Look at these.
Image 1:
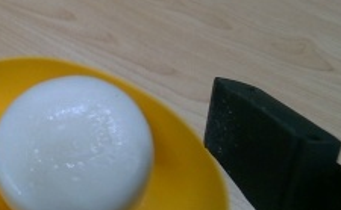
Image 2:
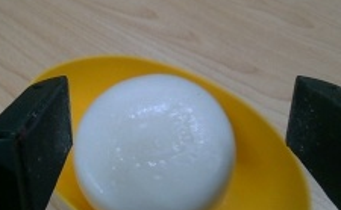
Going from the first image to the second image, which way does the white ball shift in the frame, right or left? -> right
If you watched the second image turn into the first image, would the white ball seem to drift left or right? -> left
